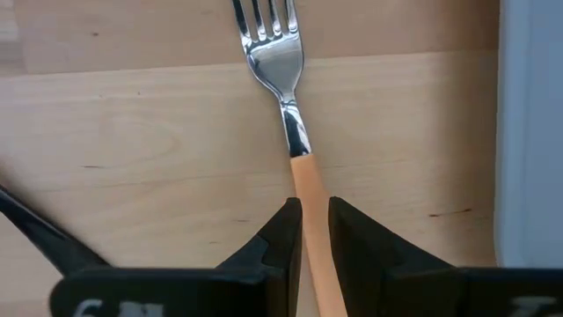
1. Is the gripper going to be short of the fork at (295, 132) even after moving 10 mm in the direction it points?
yes
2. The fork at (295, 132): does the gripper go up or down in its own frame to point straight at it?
up
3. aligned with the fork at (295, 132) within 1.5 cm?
no
